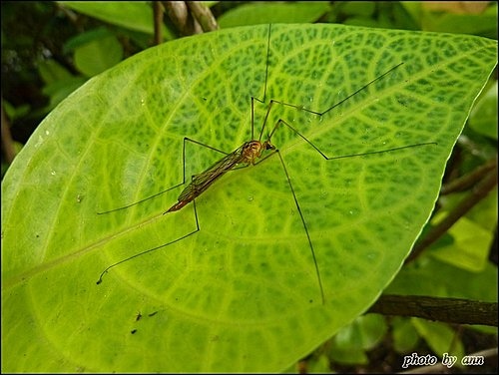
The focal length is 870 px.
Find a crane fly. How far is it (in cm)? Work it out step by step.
Location: (252, 160)
Endpoints: (97, 282), (402, 64)
Size in pixels = sqrt((402 - 97)**2 + (282 - 64)**2) = 375 px
True size ~ 5.8 cm
Depth = focal length * true size / size in pixels = 870 * 5.8 / 375 = 13.5 cm
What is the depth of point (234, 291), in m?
0.113
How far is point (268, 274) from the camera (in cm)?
11.3
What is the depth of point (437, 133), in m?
0.117
